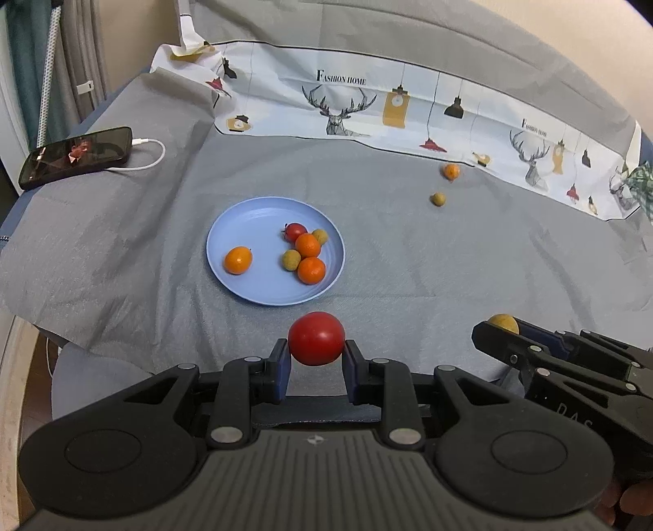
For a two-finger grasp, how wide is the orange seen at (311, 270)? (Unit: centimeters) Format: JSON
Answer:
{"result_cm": 3.7}
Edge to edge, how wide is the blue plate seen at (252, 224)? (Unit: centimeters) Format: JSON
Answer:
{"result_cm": 19.2}
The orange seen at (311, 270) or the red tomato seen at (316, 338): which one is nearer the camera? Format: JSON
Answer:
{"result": "red tomato"}
